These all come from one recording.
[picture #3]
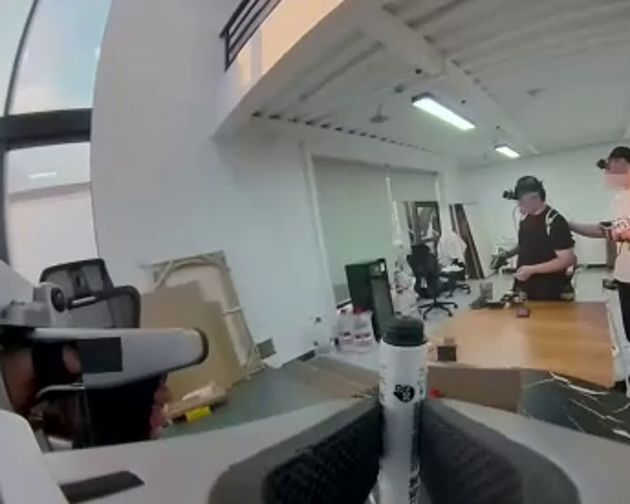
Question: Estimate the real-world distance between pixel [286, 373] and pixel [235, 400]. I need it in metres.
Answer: 0.62

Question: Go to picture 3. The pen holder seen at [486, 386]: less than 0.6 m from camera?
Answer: yep

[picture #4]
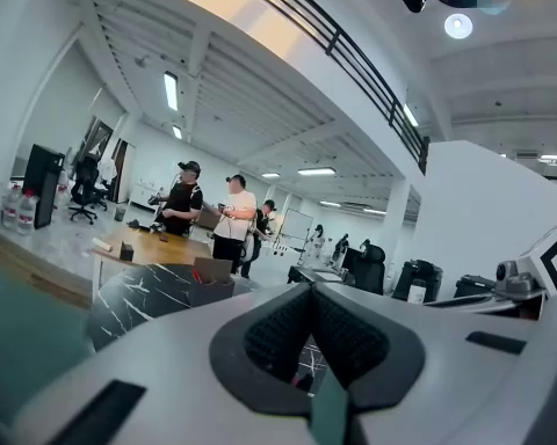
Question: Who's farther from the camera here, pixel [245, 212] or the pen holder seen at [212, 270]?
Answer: pixel [245, 212]

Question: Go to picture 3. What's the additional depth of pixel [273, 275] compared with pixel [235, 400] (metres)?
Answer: 1.11

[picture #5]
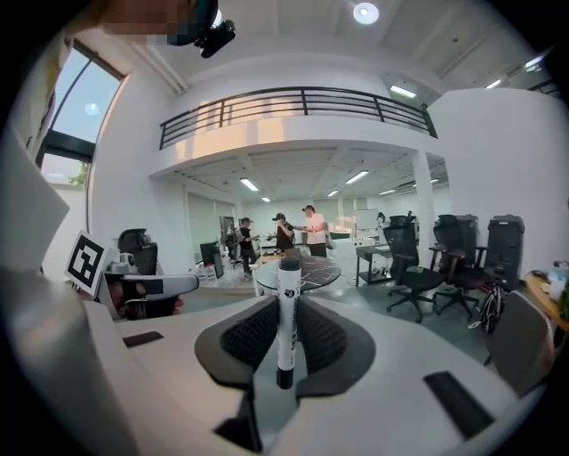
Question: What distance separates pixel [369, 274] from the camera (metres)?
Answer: 2.05

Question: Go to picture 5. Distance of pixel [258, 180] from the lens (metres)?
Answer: 4.27

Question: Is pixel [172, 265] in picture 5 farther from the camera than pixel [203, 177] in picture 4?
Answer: nope

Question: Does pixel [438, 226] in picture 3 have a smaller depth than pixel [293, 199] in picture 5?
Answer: yep

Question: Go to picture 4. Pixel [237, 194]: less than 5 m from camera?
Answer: yep

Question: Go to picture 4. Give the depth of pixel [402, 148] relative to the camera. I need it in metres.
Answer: 2.25

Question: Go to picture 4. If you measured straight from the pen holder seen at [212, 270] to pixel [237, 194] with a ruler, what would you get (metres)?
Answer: 1.98

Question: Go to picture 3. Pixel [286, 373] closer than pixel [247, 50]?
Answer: nope

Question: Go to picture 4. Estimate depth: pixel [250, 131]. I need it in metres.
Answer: 3.75

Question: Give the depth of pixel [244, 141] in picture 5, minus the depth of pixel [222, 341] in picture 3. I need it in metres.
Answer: -0.80

